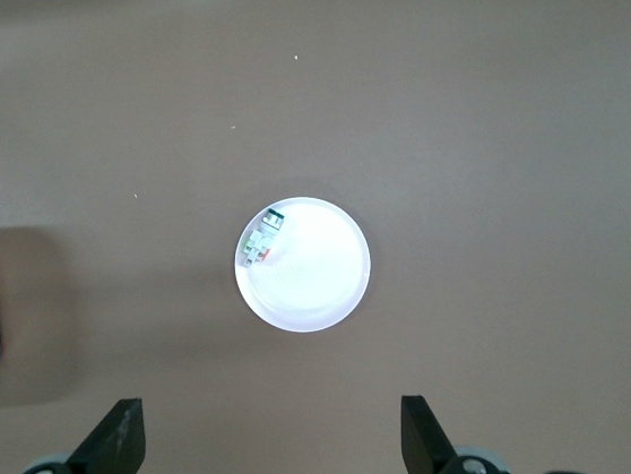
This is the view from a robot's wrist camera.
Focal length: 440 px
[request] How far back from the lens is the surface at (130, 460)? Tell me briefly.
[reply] The surface at (130, 460) sits about 13.5 centimetres away.
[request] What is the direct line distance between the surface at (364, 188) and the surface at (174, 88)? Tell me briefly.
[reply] ~29.7 centimetres
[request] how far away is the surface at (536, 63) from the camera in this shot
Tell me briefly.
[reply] 60.7 centimetres.
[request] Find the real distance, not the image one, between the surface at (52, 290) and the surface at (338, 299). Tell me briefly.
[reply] Best guess: 40.9 centimetres.
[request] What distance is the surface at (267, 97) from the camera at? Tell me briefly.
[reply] Close to 60.5 centimetres.
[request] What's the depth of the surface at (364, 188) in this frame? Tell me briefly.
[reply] I'd say 61.0 centimetres.
